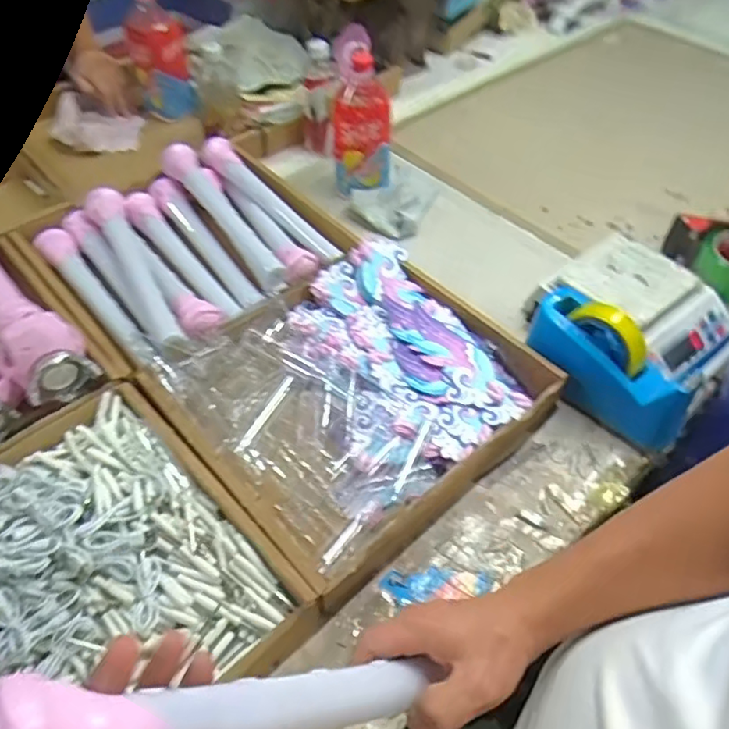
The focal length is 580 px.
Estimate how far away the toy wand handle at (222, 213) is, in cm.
85.8
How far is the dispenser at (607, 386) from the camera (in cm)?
68.7
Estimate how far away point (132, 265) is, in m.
0.750
